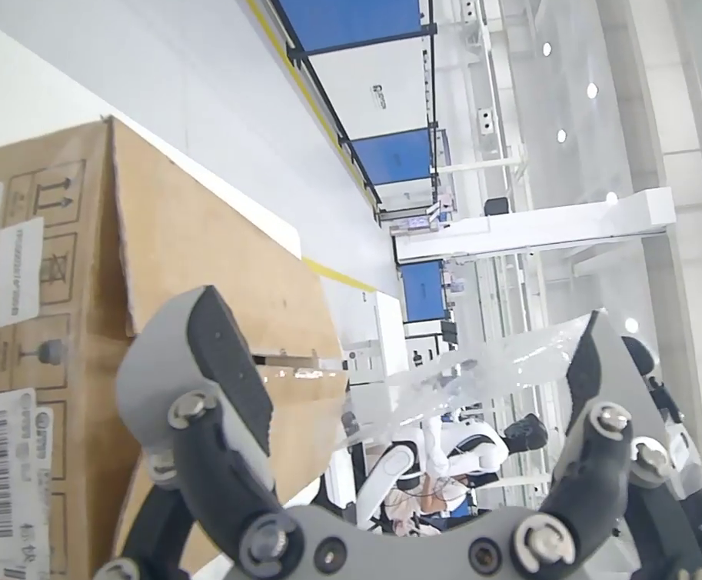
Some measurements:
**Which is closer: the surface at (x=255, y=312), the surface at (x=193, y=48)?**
The surface at (x=255, y=312)

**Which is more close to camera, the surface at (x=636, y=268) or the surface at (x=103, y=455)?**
The surface at (x=103, y=455)

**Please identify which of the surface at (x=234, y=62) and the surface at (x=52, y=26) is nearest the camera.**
The surface at (x=52, y=26)

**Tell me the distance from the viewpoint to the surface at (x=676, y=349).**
15.6 ft

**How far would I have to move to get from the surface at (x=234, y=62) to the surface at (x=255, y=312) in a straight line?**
7.3 ft

